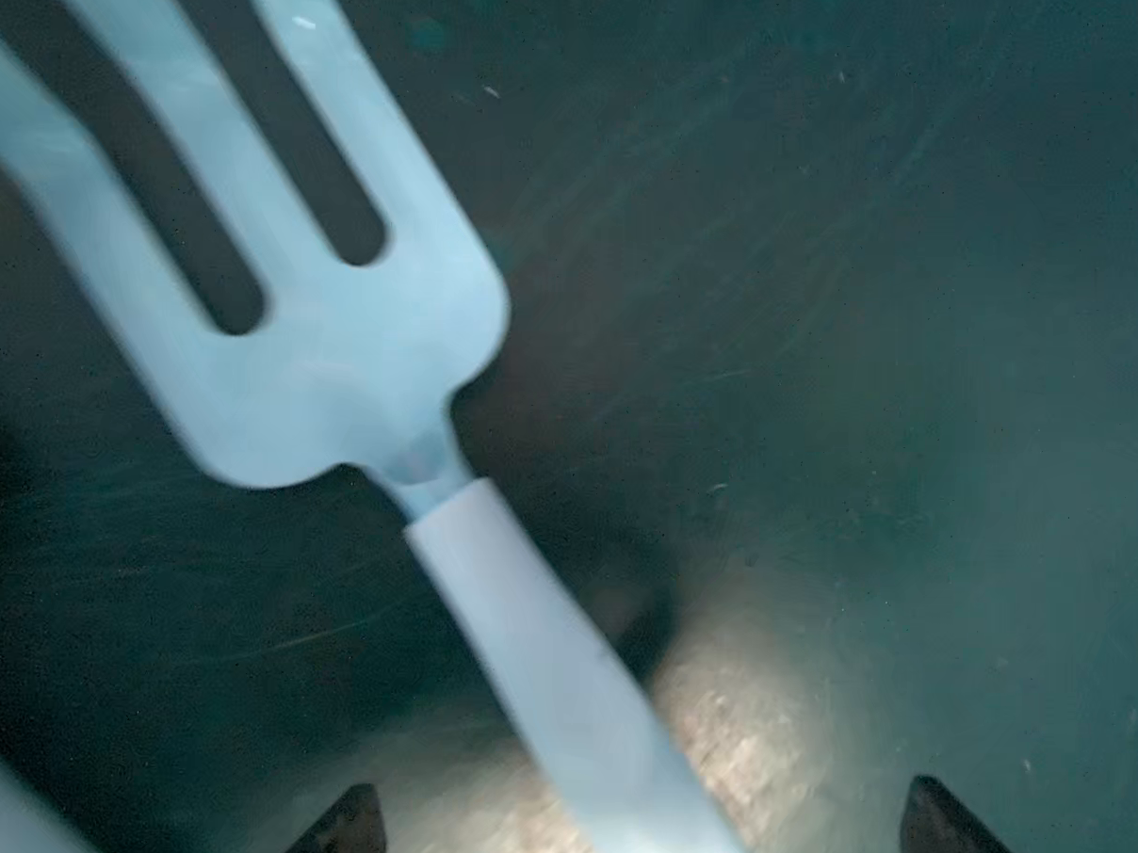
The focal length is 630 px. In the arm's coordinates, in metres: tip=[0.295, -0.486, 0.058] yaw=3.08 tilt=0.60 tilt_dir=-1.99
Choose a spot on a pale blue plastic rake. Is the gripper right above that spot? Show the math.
Pale blue plastic rake: pixel (335, 367)
Where the gripper would land: (616, 707)
Error right in the picture ~ -0.055 m
Error up in the picture ~ 0.060 m
Picture right, in the arm's axes = (cos(yaw), sin(yaw)) = (cos(3.08), sin(3.08)) = (-0.998, 0.062)
Picture up, in the arm's axes = (-sin(yaw), cos(yaw)) = (-0.062, -0.998)
Move = error right * picture right + error up * picture up = -0.055 * (-0.998, 0.062) + 0.060 * (-0.062, -0.998) = (0.051, -0.063) m
Goal = tip + move = (0.295, -0.486) + (0.051, -0.063) = (0.346, -0.549) m
Length of the move = sqrt(0.051**2 + (-0.063)**2) = 0.081 m
Lined up (within 0.02 m)? 0.081 >= 0.02, so no
